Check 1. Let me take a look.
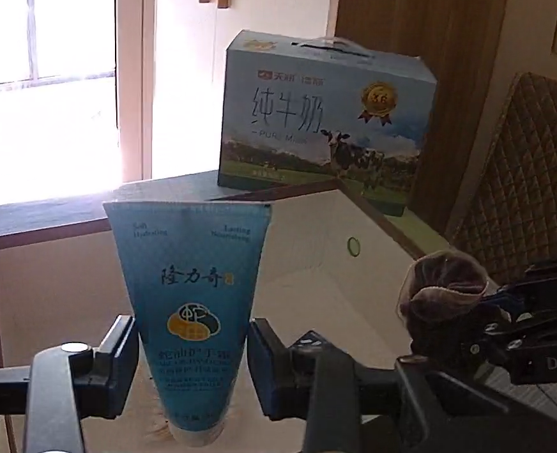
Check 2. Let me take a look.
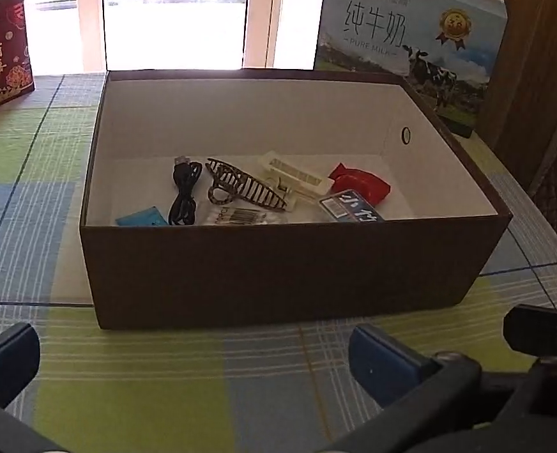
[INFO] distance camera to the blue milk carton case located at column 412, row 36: 63.1 centimetres.
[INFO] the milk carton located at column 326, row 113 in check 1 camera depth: 59.7 centimetres.
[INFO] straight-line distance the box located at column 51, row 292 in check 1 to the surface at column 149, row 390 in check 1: 12.2 centimetres.
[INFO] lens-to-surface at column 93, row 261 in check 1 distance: 38.6 centimetres.
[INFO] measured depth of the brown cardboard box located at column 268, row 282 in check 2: 35.4 centimetres.
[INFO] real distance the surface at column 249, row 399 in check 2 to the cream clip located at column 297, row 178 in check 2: 25.1 centimetres.
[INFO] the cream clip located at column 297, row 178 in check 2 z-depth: 51.2 centimetres.
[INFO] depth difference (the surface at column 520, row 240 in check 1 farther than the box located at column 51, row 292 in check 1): 55.1 centimetres.
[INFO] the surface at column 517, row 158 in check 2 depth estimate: 106.8 centimetres.
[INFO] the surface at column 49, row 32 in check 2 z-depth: 188.4 centimetres.
